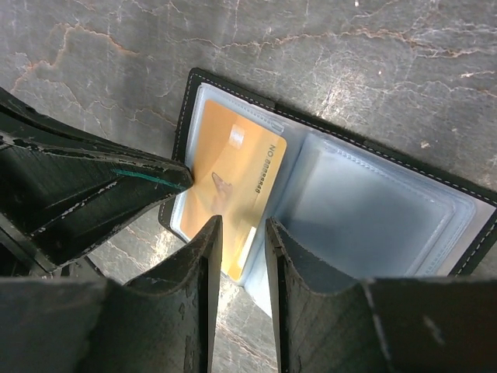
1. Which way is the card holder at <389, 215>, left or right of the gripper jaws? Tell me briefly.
The card holder at <389, 215>? right.
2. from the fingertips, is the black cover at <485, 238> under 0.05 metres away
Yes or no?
No.
